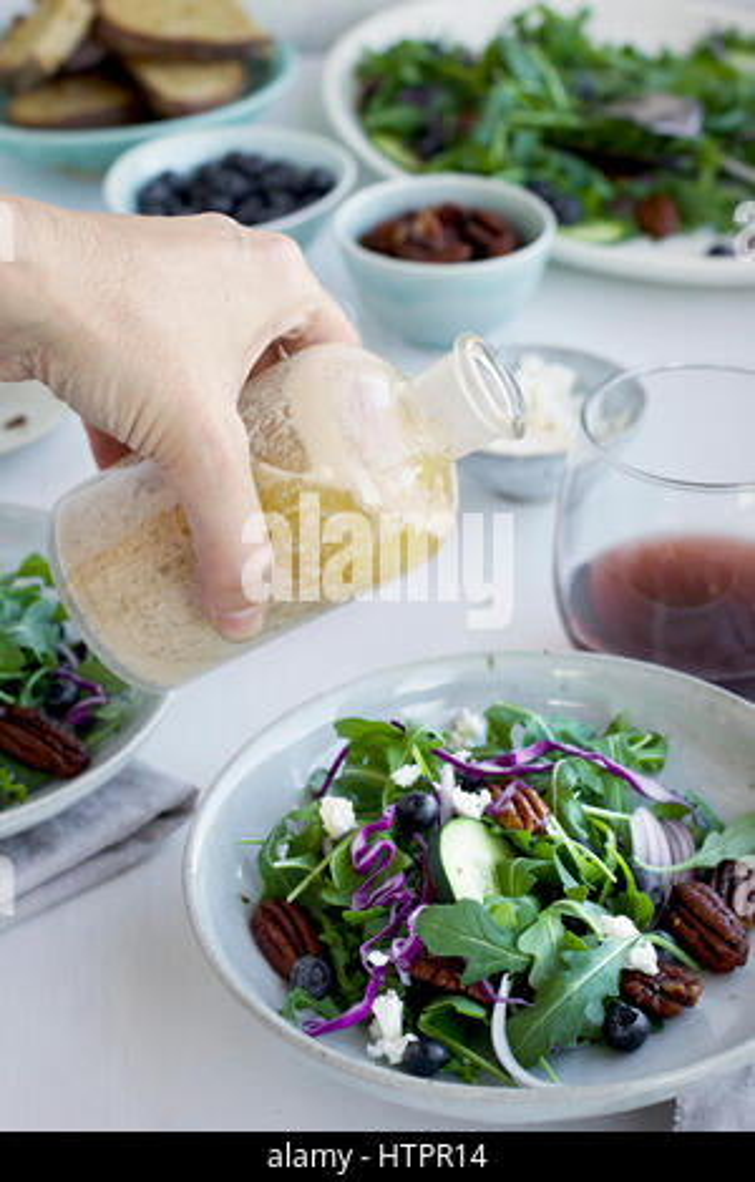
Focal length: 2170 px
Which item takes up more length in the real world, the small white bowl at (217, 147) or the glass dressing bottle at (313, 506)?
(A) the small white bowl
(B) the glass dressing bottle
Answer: B
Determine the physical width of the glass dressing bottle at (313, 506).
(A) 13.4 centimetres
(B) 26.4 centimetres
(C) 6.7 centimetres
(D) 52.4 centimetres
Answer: C
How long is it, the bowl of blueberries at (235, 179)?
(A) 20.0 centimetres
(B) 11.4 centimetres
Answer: B
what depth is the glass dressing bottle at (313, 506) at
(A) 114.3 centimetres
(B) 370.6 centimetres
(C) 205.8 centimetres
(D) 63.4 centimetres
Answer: D
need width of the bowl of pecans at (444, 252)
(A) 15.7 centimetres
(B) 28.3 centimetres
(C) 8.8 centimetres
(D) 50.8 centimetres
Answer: C
